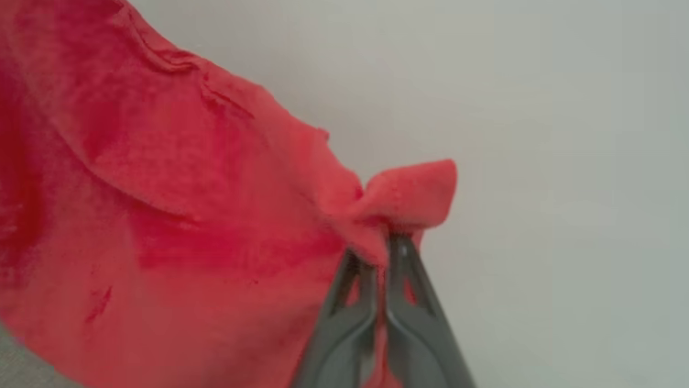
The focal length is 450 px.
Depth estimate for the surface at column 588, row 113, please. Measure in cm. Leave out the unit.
24.6
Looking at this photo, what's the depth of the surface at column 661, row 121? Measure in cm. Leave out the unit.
23.0
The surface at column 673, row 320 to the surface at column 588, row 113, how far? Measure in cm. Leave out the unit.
15.9
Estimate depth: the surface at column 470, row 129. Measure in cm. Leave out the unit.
28.5
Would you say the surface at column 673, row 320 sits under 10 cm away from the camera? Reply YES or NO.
NO.
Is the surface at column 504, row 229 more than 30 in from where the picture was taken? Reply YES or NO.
NO.
